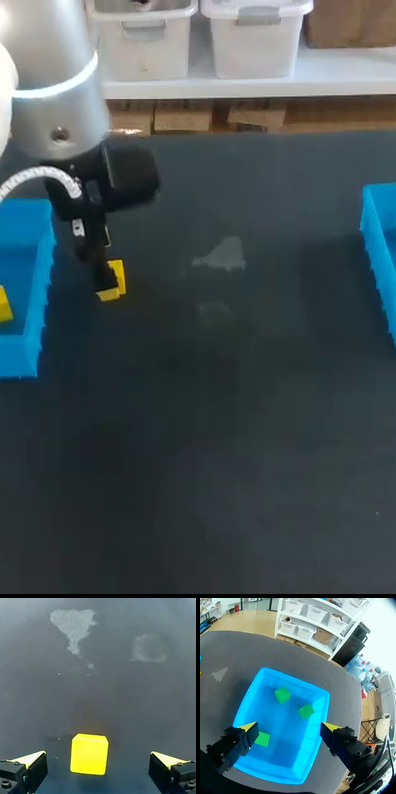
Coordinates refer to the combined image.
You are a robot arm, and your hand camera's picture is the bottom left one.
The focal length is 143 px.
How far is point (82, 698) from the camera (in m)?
0.146
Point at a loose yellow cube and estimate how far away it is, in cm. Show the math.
Position in the image: (89, 755)
Edges: (70, 752), (107, 756)
Size in pixels = √((107 - 70)² + (756 - 752)²) = 37 px
Real size ≈ 3.1 cm
Depth = focal length × real size / size in pixels = 143 × 3.1 / 37 = 12.0 cm
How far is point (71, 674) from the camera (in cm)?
14.9
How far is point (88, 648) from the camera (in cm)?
15.2
